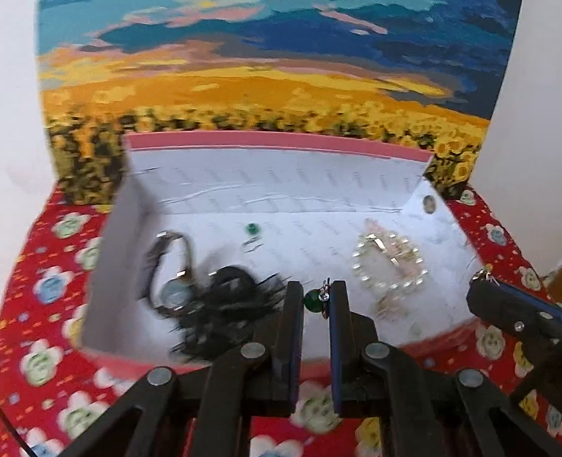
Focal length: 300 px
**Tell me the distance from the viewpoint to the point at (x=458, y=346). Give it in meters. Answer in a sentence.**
The depth is 0.201 m.

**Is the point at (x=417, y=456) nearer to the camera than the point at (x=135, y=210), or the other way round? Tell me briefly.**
The point at (x=417, y=456), by the look of it.

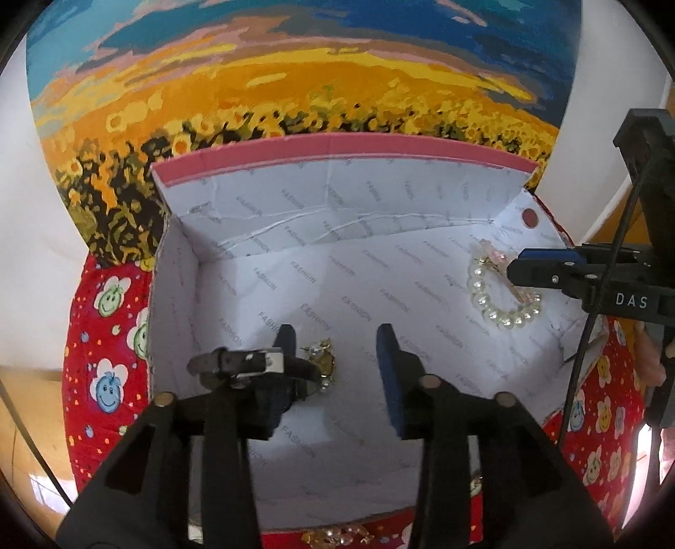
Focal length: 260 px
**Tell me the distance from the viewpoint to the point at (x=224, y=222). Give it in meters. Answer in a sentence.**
The depth is 0.149 m.

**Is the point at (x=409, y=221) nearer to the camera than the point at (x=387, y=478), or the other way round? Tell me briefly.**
The point at (x=387, y=478), by the look of it.

